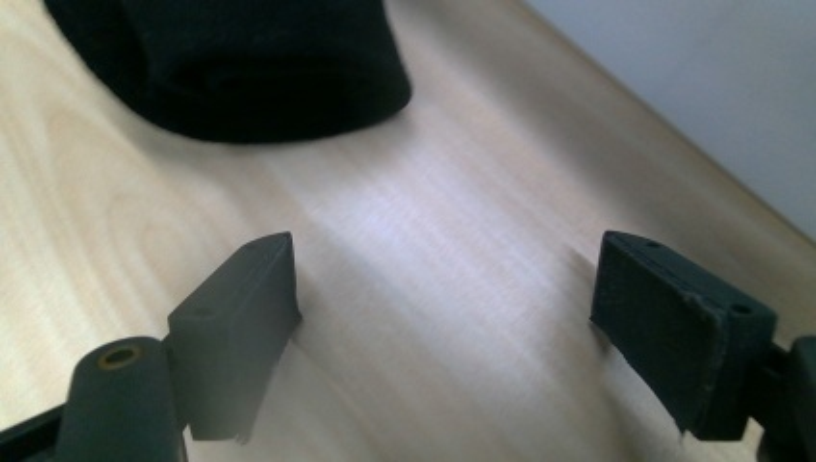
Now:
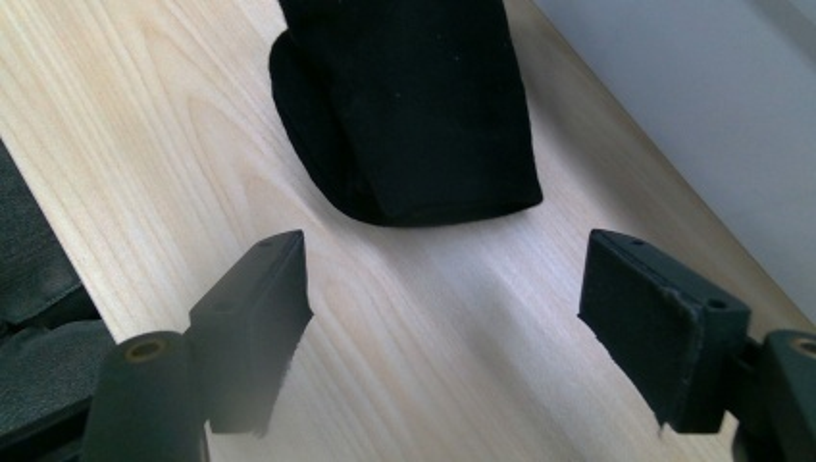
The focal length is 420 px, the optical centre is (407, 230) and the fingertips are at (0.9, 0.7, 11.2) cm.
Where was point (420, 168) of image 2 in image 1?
[206, 16]
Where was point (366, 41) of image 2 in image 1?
out of view
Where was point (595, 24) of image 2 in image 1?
out of view
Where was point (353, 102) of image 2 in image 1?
out of view
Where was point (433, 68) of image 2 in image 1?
out of view
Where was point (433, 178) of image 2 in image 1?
[225, 26]
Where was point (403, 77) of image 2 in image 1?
out of view
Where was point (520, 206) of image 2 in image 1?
[388, 103]
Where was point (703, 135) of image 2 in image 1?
out of view
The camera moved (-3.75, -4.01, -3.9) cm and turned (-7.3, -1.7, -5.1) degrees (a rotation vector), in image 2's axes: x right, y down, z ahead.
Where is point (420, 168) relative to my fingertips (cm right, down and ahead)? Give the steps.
In image 1: (206, 16)
Lens distortion: small
With the camera's turn undone = (206, 16) rotated by (7.3, 1.7, 5.1) degrees = (229, -71)
Disparity in y = -71 - 168 = -239 px
Pixels from centre = -71 - 230 = -301 px
Depth = (focal length × move down - pixels from centre × move ahead) / disparity = (420 × (-4.01) - (-301) × (-3.9)) / (-239) = (-1684.2 - 1173.9) / (-239) = -2858.1 / (-239) = 12.0 cm
Right of the camera = (x - centre x) × depth / focal length = (420 - 407) × 12.0 / 420 = 0.4 cm
Down from the camera = (y - centre y) × depth / focal length = (168 - 230) × 12.0 / 420 = -1.8 cm
Offset = (right, down, depth) - fingertips = (0.4, -1.8, 12.0) - (0.9, 0.7, 11.2) = (-0.5, -2.5, 0.8) cm
Is that point where the fingertips would close? no
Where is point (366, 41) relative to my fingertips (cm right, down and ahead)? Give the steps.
In image 1: out of view, so can't triangulate
Depth by eye ≈ 12.9 cm
Right of the camera = (x - centre x) × depth / focal length = (366 - 407) × 12.9 / 420 = -1.3 cm
Down from the camera = (y - centre y) × depth / focal length = (41 - 230) × 12.9 / 420 = -5.8 cm
Offset = (right, down, depth) - fingertips = (-1.3, -5.8, 12.9) - (0.9, 0.7, 11.2) = (-2.2, -6.5, 1.7) cm
Is that point where the fingertips would close? no
